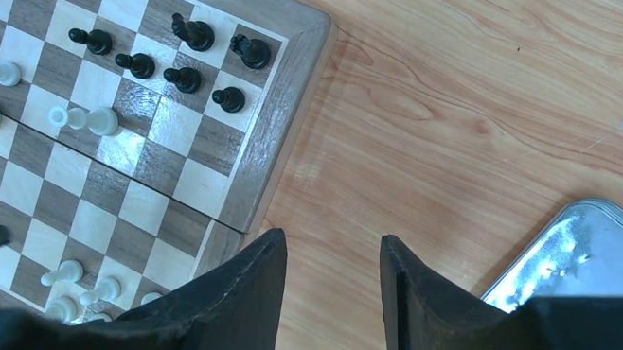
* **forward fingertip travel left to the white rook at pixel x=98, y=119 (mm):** 116
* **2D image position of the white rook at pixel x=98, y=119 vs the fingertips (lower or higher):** higher
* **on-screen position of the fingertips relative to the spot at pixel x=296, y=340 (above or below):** above
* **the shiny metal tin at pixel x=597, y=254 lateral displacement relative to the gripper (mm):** 159 right
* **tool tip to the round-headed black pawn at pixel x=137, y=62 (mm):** 186
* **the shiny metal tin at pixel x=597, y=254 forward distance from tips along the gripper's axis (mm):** 47
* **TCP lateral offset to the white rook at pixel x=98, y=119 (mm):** 152 left
